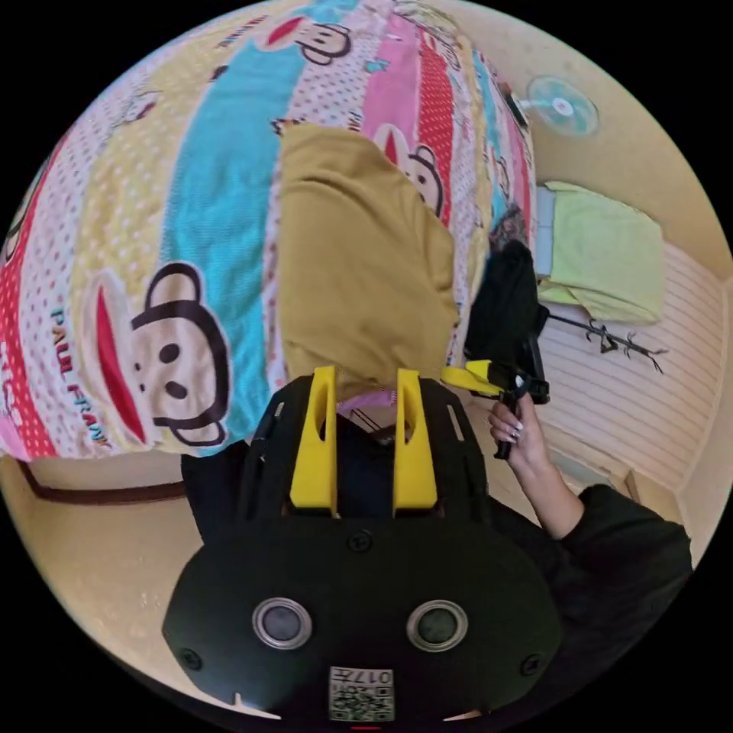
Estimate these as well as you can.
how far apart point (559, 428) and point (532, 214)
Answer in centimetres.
Roughly 198.6 centimetres.
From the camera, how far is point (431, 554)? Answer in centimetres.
Roughly 4.3 centimetres.
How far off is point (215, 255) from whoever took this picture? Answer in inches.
Roughly 6.3 inches.
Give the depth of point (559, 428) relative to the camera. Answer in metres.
Roughly 1.619 metres.
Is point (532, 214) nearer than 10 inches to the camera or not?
No.
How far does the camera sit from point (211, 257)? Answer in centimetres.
Roughly 15.7 centimetres.
